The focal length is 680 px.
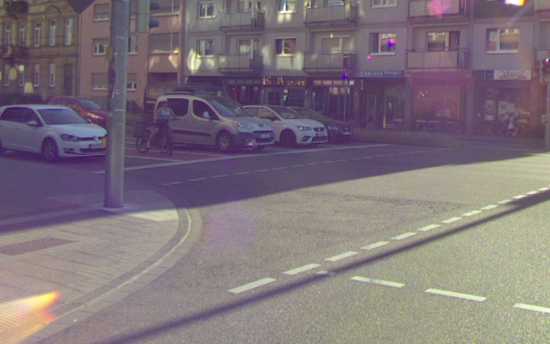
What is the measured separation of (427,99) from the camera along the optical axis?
47.1m

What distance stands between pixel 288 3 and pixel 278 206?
36493mm

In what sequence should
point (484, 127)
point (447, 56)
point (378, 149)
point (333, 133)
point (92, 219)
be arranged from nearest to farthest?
point (92, 219)
point (378, 149)
point (333, 133)
point (447, 56)
point (484, 127)

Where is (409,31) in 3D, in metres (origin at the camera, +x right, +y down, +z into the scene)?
(7.92, -7.96, 39.13)

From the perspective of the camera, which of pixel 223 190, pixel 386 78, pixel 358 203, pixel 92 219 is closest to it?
pixel 92 219

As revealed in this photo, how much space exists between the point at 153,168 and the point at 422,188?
6.59m

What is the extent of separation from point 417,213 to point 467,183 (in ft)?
12.1

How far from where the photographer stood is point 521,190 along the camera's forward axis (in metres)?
11.9

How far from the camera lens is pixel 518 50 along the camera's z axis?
3529cm

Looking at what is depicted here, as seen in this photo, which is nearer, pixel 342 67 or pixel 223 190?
pixel 223 190

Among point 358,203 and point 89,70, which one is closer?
point 358,203

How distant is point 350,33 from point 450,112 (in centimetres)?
779

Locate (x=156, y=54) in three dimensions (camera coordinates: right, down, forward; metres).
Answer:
(-9.20, -8.83, 52.26)

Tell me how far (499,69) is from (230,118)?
20858mm

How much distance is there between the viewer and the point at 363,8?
4087 cm

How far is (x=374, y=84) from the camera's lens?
43.2 m

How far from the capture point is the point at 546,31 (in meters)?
34.8

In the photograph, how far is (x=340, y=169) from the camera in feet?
50.2

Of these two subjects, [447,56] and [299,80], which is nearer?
[447,56]

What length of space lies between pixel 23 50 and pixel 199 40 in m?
22.3

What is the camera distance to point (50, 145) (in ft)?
58.4

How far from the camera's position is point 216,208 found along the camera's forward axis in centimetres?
1010

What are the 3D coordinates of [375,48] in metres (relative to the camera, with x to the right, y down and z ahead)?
(6.20, -7.30, 41.09)
